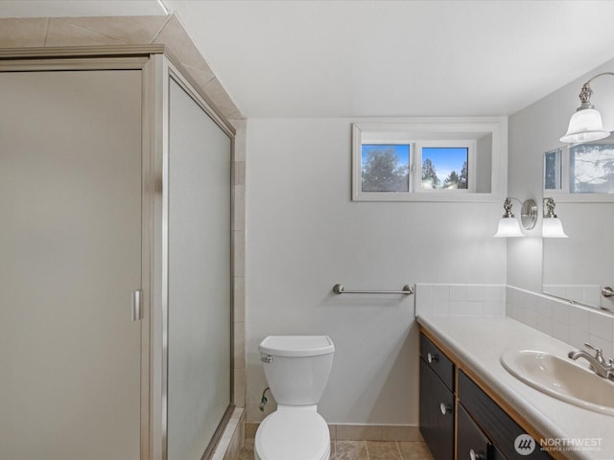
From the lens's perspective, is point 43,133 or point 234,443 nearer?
point 43,133

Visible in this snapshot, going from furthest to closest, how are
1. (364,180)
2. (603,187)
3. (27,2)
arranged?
(364,180), (603,187), (27,2)

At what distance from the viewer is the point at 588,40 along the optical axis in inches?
51.6

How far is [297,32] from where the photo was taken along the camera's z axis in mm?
1266

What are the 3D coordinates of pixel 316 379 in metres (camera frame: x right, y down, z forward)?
(0.05, 0.90, 1.92)

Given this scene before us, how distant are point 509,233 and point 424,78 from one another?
1.07 m

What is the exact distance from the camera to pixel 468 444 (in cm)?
143

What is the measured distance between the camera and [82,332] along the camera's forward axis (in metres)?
1.22

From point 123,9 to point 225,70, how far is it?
0.53 metres

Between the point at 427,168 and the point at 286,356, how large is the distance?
5.35 ft

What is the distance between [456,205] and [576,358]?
1135 millimetres

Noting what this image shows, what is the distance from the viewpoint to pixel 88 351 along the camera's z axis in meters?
1.22

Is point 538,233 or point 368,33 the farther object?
point 538,233

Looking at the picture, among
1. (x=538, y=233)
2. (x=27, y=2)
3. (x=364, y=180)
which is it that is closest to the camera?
(x=27, y=2)

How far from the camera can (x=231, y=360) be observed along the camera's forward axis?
218 cm

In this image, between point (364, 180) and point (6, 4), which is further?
point (364, 180)

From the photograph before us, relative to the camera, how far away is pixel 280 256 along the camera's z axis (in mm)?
2229

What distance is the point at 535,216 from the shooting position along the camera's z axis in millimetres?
1904

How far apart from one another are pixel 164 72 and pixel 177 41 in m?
0.26

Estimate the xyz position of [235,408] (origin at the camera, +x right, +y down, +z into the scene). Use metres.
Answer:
(-0.49, 1.22, 2.16)

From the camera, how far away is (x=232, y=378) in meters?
2.18

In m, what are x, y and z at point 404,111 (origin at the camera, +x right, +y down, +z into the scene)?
(0.65, -0.79, 2.11)

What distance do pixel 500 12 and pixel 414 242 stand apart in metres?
1.37
